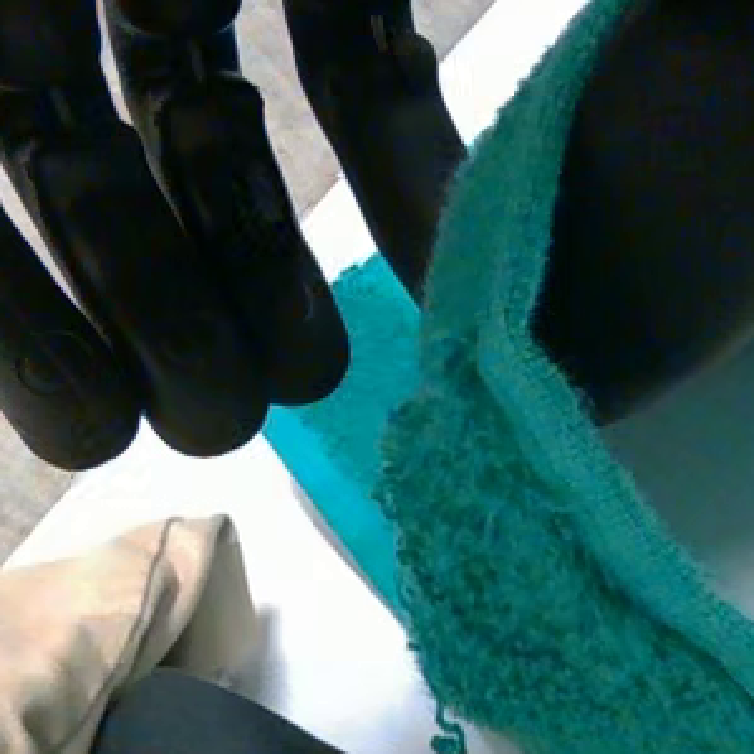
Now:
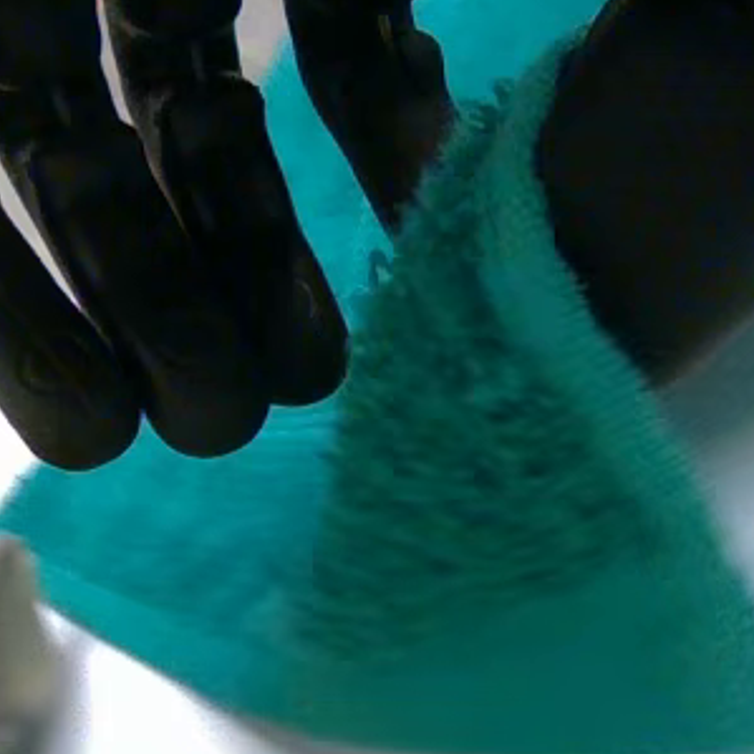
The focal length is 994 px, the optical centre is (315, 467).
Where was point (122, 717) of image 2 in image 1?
[315, 678]
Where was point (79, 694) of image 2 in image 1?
[272, 657]
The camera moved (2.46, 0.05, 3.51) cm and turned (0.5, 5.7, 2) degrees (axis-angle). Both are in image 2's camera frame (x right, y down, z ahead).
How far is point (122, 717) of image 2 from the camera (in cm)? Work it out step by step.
Same point in image 1: (315, 678)
Lens distortion: small
Corrected for the turn = (315, 678) rotated by (-0.5, -5.7, -2) degrees = (223, 690)
Disparity in x = 223 - 122 = 101 px
Pixels from centre = 223 - 315 = -92 px
Depth = (focal length * move right - pixels from centre * move ahead) / disparity = (994 * 2.46 - (-92) * 3.51) / 101 = (2445.24 - (-322.92)) / 101 = 2768.16 / 101 = 27.4 cm
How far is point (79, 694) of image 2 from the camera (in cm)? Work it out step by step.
Same point in image 1: (272, 657)
Lens distortion: small
Corrected for the turn = (272, 657) rotated by (-0.5, -5.7, -2) degrees = (179, 671)
Disparity in x = 179 - 79 = 100 px
Pixels from centre = 179 - 315 = -136 px
Depth = (focal length * move right - pixels from centre * move ahead) / disparity = (994 * 2.46 - (-136) * 3.51) / 100 = (2445.24 - (-477.36)) / 100 = 2922.6 / 100 = 29.2 cm
